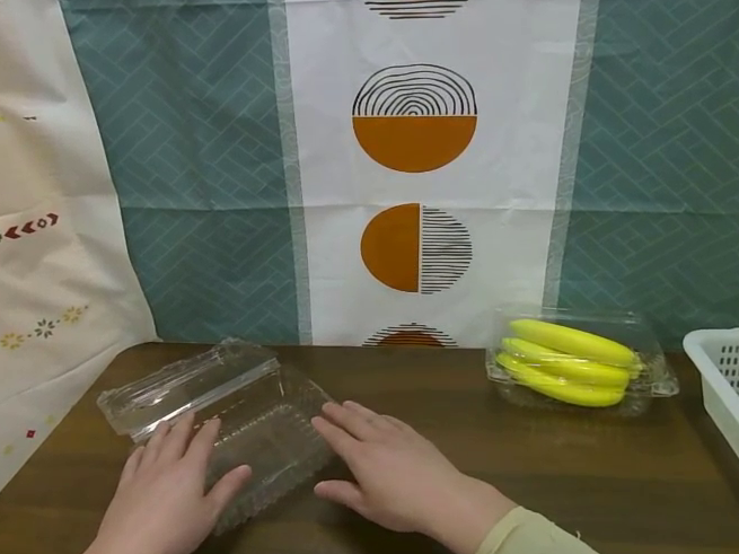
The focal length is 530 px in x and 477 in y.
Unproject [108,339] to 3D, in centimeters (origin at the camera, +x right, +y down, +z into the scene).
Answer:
(-38.8, 10.1, 79.8)

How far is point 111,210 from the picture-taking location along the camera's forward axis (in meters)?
0.71

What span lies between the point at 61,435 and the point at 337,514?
0.38 metres

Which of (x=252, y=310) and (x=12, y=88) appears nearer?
(x=12, y=88)

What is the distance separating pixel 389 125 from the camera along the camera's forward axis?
25.53 inches

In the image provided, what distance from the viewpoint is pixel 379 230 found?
28.47 inches

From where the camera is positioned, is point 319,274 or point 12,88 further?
point 319,274

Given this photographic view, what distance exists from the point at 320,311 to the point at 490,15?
484 mm

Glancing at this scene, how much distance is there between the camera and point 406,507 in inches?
17.59

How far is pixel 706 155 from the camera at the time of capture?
61.3 centimetres

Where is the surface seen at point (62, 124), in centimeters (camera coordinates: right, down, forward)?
(-37.4, -20.6, 63.6)

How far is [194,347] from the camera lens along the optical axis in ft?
2.78

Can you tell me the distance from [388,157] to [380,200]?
0.214 ft

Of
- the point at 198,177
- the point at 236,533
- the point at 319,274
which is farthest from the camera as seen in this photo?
the point at 319,274

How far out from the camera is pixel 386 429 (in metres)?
0.54

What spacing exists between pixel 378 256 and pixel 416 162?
155 mm

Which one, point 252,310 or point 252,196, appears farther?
point 252,310

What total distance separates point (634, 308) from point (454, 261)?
0.25 metres

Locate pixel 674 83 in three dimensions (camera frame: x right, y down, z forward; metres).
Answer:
(0.344, -0.243, 0.588)

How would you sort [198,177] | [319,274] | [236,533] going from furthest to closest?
[319,274] → [198,177] → [236,533]

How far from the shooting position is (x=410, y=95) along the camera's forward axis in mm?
630

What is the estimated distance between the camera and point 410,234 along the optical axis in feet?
2.35

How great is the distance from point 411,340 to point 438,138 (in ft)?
1.09
